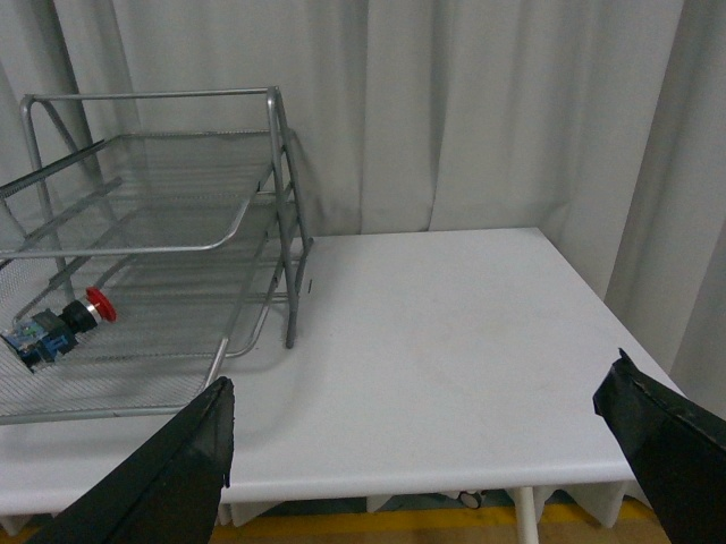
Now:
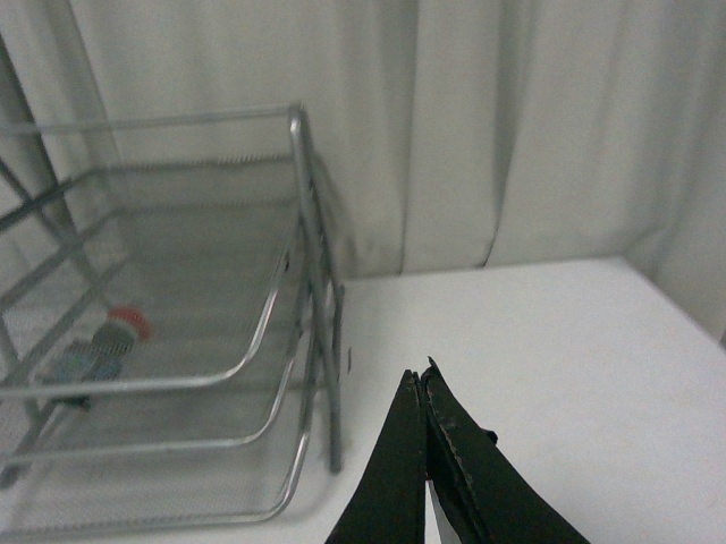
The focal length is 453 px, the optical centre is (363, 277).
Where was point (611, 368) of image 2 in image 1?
[504, 296]
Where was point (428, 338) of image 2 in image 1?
[374, 275]
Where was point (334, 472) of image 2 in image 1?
[288, 347]
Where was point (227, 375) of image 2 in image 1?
[213, 246]
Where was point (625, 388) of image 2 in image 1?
[510, 308]
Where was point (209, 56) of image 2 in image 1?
[213, 52]
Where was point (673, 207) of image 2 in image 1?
[571, 186]
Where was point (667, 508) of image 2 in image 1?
[513, 370]
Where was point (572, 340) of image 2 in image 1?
[480, 279]
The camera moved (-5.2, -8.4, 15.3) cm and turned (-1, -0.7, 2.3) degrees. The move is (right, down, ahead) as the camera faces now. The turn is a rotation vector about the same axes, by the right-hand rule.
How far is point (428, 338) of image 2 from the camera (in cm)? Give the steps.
In image 1: (374, 275)
Lens distortion: small
Without the rotation = (374, 275) rotated by (1, 0.7, -2.3) degrees = (379, 267)
Disparity in y = 267 - 338 = -71 px
Pixels from centre = 267 - 277 = -10 px
Depth = (focal length * move down - pixels from centre * move ahead) / disparity = (453 * (-8.4) - (-10) * 15.3) / (-71) = (-3805.2 - (-153)) / (-71) = -3652.2 / (-71) = 51.4 cm
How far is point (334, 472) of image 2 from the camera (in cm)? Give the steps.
In image 1: (288, 347)
Lens distortion: small
Without the rotation = (288, 347) rotated by (1, 0.7, -2.3) degrees = (297, 342)
Disparity in y = 342 - 472 = -130 px
Pixels from centre = 342 - 277 = 65 px
Depth = (focal length * move down - pixels from centre * move ahead) / disparity = (453 * (-8.4) - 65 * 15.3) / (-130) = (-3805.2 - 994.5) / (-130) = -4799.7 / (-130) = 36.9 cm
